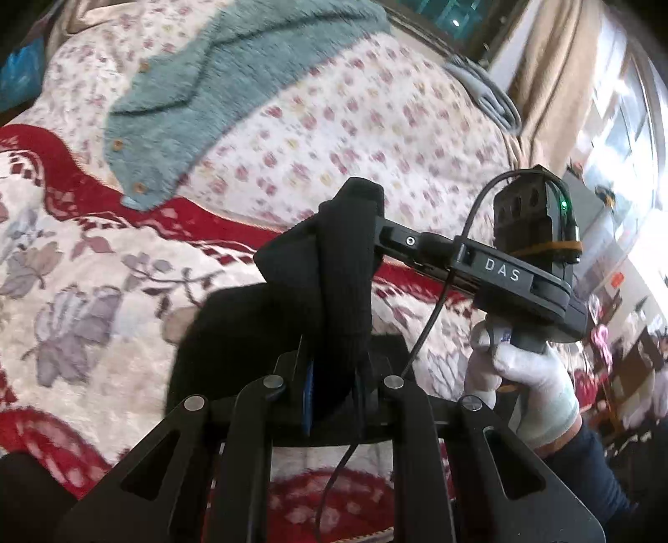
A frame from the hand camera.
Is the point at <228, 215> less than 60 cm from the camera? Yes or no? yes
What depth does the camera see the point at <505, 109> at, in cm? It's roughly 56.6 cm from the lens.
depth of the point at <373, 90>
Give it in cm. 46.8 cm or so.
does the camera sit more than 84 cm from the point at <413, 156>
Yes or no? no
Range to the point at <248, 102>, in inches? About 15.9 in from the camera.
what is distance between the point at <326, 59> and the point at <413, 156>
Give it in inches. Around 12.6 in.
